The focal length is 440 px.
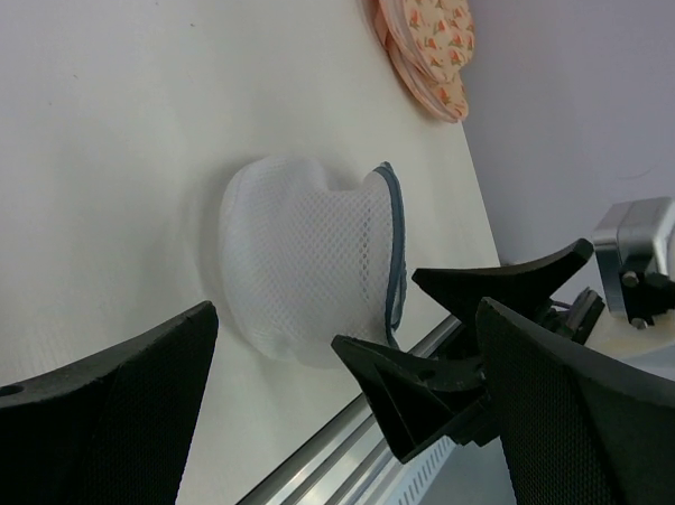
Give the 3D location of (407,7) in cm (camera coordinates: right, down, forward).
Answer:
(9.2, -32.1, 56.9)

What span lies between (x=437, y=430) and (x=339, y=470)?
0.19 meters

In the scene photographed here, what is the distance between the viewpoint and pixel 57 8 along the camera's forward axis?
0.872ft

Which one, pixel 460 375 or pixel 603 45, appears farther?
pixel 603 45

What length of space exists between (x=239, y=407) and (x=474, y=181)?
2.046 feet

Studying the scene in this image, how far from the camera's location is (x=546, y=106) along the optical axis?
0.76 metres

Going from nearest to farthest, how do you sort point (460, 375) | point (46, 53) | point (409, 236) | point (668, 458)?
1. point (668, 458)
2. point (460, 375)
3. point (46, 53)
4. point (409, 236)

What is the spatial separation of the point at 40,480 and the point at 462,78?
89.7cm

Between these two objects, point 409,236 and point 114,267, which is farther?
point 409,236

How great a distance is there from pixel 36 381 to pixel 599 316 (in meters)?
0.23

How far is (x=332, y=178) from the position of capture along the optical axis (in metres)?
0.45

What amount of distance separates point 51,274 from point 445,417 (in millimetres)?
220

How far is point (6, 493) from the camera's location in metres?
0.06

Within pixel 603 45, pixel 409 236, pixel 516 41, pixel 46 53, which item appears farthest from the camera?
pixel 516 41

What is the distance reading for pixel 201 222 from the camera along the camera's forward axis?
31.6 centimetres

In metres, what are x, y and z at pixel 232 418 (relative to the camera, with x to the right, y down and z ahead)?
(-0.073, 0.116, 0.306)

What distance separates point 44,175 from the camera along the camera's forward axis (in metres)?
0.24

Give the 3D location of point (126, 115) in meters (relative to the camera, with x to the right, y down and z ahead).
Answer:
(-0.137, -0.089, 0.287)

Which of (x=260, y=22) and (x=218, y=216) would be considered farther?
(x=260, y=22)

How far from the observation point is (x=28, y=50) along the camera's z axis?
24.9 cm

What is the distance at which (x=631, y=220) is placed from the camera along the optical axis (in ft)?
0.58

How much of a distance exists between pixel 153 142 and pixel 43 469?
26.7 centimetres

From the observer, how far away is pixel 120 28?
0.968 feet
